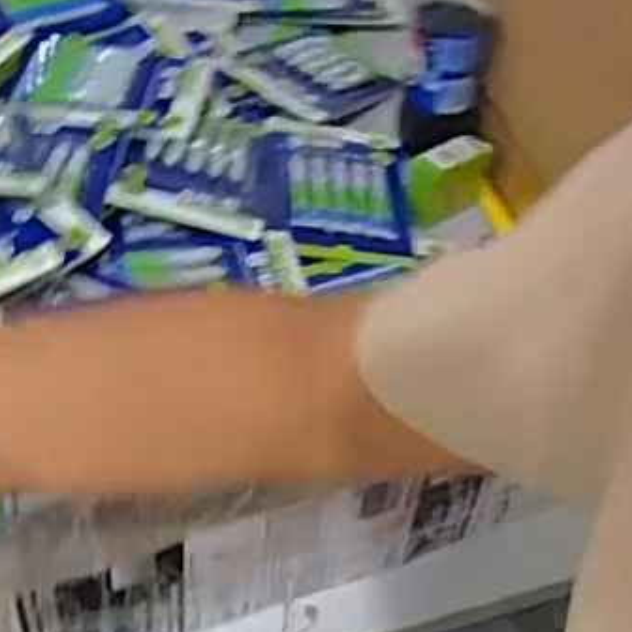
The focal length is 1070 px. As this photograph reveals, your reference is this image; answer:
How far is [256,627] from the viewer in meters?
0.630

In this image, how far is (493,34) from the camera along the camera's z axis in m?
0.856

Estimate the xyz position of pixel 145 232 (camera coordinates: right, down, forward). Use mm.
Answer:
(-123, -60, 770)

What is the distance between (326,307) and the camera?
1.366 feet

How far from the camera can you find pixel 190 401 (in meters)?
0.397

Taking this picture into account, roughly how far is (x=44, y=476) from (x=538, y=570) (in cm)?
38.2

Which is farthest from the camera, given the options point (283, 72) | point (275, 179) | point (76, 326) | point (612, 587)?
point (283, 72)

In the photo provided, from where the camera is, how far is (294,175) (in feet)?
2.783

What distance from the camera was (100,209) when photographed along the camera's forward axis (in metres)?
0.754

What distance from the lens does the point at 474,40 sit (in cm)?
84.0

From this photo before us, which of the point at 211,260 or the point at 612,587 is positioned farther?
the point at 211,260

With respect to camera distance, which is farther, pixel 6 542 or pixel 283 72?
pixel 283 72

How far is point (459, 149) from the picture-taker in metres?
0.869

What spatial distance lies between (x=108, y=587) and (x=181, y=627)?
76 mm

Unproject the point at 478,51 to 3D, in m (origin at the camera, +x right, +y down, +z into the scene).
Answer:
(0.127, -0.207, 0.850)

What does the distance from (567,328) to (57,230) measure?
0.475 m

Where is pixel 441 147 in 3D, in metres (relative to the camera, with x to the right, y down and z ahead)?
(0.100, -0.135, 0.864)

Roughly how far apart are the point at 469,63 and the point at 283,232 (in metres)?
0.209

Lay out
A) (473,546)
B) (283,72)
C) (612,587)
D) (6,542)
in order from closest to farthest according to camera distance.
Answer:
(612,587) → (6,542) → (473,546) → (283,72)

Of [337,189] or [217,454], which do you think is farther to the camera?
[337,189]

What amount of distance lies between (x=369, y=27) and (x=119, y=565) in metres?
0.687

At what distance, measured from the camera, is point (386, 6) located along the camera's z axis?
1.079 meters

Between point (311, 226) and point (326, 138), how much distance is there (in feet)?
0.416
